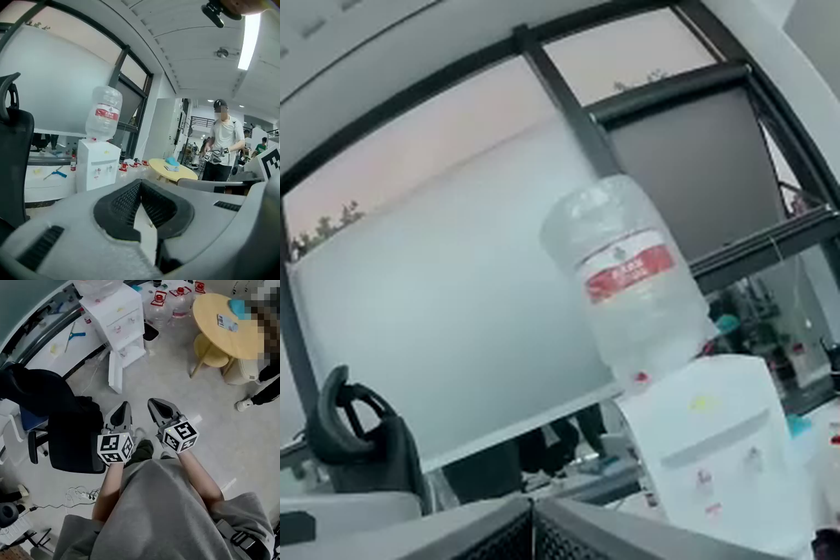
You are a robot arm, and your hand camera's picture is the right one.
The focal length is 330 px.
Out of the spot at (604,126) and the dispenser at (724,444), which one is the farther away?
It would be the spot at (604,126).

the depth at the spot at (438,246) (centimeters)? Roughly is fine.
About 146 cm.

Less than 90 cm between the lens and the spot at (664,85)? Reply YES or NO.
NO

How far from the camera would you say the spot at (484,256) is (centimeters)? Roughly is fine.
That's 143 cm.

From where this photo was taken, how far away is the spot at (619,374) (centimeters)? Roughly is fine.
Looks like 71 cm.

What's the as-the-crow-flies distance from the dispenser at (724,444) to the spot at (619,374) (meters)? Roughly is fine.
Around 0.26 m, point to point.

